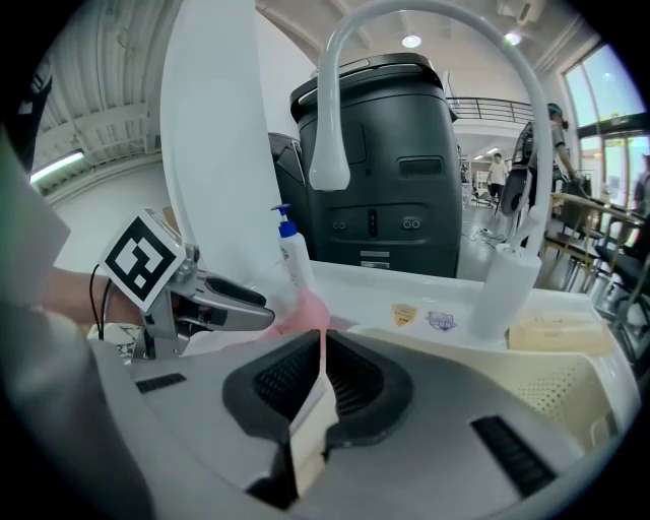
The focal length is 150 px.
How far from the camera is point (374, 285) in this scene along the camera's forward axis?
0.869ft

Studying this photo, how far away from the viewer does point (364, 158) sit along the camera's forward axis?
1.278 feet

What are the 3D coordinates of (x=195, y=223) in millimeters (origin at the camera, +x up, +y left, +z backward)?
(62, 246, -231)

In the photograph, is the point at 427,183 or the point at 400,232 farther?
the point at 400,232

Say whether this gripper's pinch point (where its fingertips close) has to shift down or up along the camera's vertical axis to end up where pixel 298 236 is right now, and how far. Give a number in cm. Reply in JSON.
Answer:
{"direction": "up", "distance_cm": 8.9}

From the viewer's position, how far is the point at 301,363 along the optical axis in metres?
0.08

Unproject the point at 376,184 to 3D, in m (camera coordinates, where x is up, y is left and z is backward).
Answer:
(0.210, -0.141, -0.406)

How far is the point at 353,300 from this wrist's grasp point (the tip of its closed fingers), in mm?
156

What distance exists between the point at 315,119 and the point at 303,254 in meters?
0.47

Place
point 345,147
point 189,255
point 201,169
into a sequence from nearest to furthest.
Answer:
point 189,255
point 201,169
point 345,147

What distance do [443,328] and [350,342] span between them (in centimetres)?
17.3

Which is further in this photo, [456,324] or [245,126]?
[245,126]

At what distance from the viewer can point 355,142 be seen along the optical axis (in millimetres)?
379

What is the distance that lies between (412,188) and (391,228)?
129 millimetres

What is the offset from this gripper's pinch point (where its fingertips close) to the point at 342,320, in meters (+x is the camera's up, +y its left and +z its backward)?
(-0.044, -0.031, -0.118)

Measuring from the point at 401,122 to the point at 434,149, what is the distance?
0.11 m

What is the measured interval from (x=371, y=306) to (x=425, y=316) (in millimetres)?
83

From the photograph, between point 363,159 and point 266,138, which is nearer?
point 266,138

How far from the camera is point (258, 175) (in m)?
0.33

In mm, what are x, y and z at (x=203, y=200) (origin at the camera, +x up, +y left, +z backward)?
(109, 238, -238)

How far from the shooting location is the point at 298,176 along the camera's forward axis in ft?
2.67

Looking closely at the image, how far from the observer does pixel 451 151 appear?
30.1 cm

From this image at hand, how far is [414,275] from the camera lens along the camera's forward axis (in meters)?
0.24

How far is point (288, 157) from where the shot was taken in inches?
28.90

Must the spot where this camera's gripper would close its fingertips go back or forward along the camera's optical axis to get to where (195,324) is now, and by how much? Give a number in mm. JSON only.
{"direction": "forward", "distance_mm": 22}

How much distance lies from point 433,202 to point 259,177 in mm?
462

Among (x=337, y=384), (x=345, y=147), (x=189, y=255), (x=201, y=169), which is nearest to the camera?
(x=337, y=384)
